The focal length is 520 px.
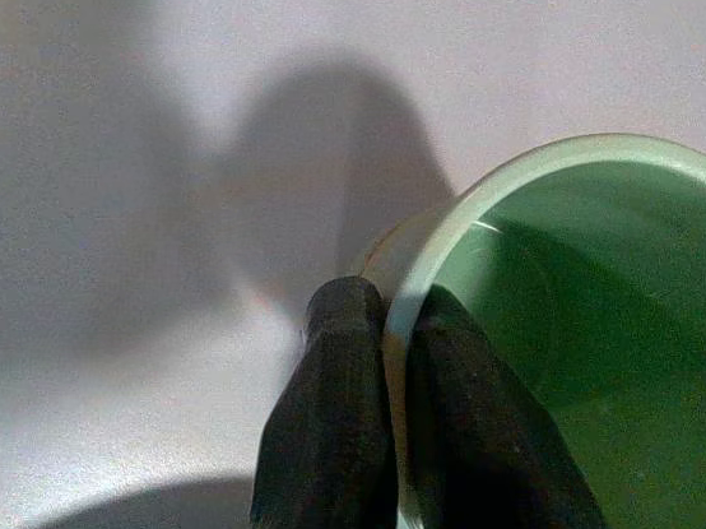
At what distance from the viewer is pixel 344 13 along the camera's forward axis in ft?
0.539

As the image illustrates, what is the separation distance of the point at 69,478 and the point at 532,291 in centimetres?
14.3

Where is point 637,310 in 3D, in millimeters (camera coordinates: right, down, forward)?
(74, 12, 135)

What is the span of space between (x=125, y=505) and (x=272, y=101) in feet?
0.401

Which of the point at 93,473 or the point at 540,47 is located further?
the point at 540,47

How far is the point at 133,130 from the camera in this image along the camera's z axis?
142 mm

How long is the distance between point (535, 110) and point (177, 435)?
160 millimetres

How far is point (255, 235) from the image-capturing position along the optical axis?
0.154 metres

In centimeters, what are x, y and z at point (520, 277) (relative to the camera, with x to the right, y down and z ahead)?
(5.3, 0.4, 16.3)

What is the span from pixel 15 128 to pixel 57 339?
0.186 ft

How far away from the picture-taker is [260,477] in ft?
0.198

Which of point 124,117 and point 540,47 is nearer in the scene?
point 124,117

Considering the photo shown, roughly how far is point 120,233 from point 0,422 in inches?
2.23

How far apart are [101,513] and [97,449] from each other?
1.7cm

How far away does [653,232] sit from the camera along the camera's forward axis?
0.374 feet

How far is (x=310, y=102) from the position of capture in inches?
6.28

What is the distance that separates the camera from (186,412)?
14.6 centimetres

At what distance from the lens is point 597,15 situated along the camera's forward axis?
0.647ft

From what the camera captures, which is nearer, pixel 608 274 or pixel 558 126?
pixel 608 274

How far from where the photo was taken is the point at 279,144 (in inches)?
6.15

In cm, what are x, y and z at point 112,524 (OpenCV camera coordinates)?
(-6.5, 7.0, 13.8)
